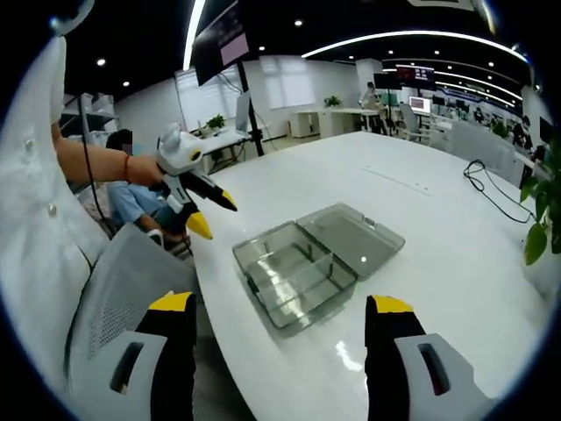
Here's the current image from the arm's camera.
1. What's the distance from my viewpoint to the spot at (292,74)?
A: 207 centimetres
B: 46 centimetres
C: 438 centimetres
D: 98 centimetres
C
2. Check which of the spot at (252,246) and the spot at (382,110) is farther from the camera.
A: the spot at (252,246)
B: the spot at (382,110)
B
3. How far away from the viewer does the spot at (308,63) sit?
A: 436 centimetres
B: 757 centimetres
A
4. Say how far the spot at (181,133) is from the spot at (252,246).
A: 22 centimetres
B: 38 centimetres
A
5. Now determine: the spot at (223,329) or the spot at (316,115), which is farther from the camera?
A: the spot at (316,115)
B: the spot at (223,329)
A
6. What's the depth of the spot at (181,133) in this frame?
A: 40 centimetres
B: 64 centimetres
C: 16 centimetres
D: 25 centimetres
D
